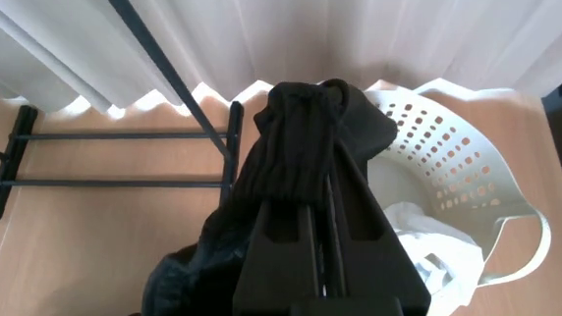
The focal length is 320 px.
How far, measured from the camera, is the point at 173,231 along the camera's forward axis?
944mm

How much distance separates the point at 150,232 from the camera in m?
0.950

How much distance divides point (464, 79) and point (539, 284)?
23.09 inches

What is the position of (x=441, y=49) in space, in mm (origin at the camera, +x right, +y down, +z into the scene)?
(427, -288, 834)

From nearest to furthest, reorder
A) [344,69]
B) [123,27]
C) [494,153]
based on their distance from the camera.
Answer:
[494,153]
[123,27]
[344,69]

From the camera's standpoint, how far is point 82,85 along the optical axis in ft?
3.161

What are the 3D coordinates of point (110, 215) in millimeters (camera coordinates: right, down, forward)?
(-522, 176, 984)

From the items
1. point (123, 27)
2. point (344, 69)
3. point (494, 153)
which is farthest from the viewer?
point (344, 69)

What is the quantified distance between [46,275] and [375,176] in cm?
99.9

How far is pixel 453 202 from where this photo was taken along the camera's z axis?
0.760m

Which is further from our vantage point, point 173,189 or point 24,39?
point 173,189

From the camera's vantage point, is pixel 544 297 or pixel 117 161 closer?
pixel 544 297

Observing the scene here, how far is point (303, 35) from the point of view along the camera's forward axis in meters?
0.795

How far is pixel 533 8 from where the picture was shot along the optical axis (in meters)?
0.676

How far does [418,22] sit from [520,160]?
525 mm

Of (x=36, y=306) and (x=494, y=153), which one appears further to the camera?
(x=36, y=306)

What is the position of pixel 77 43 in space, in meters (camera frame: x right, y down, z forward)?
(-0.524, -0.294, 0.821)

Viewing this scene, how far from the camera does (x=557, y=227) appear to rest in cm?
83.2

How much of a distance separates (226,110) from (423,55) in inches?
24.74

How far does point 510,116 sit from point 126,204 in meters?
1.218

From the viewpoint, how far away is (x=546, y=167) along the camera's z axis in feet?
2.928

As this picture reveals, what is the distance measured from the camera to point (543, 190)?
0.872 meters

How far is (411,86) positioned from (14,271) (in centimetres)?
132.7
